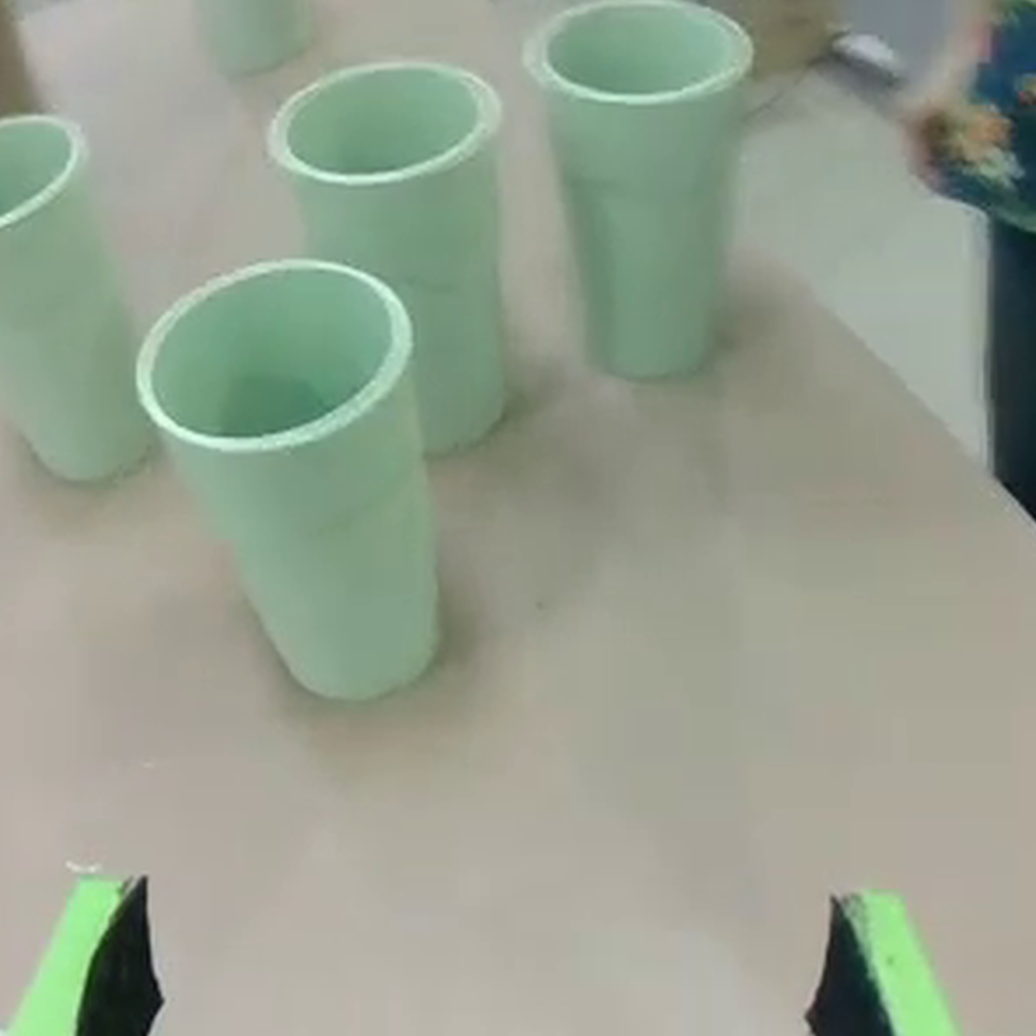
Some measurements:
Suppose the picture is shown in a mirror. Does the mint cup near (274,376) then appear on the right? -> yes
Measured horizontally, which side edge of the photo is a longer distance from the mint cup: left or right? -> right
